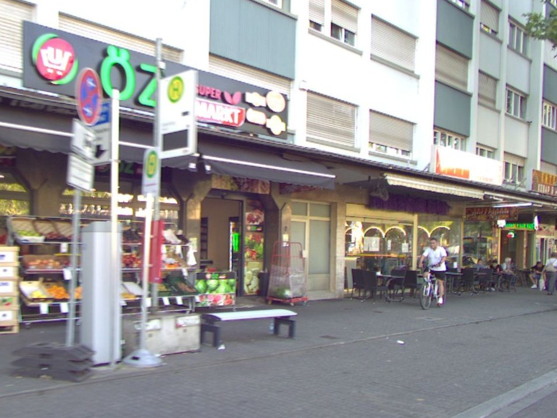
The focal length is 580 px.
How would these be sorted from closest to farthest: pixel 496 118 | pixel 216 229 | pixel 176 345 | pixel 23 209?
pixel 176 345, pixel 23 209, pixel 216 229, pixel 496 118

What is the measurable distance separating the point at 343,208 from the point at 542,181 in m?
10.2

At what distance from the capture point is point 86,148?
6.22 metres

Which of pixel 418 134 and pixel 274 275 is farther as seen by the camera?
pixel 418 134

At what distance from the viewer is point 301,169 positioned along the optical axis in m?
12.1

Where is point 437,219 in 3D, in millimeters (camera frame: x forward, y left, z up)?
(25024, -6200, -463)

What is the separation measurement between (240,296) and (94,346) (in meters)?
7.93

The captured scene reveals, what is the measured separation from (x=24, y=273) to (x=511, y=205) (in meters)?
18.6

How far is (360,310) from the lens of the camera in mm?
13866

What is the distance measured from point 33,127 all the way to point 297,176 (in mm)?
5849

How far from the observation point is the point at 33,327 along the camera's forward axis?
8.66 metres

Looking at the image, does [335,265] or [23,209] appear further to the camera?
[335,265]

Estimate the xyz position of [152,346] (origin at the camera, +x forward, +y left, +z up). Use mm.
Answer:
(7334, 1633, -1719)

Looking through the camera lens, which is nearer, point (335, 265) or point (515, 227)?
point (335, 265)

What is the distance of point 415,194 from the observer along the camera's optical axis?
20.5 m

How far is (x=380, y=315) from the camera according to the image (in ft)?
43.3

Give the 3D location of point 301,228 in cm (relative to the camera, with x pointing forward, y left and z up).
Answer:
(1622, -58, -51)

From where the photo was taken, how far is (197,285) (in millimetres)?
11476

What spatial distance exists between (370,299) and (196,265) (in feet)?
18.8

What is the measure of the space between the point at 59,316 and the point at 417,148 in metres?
15.0

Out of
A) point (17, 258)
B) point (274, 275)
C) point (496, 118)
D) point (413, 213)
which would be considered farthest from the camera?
point (496, 118)

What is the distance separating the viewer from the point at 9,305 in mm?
8319

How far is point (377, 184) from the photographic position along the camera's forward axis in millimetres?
18555
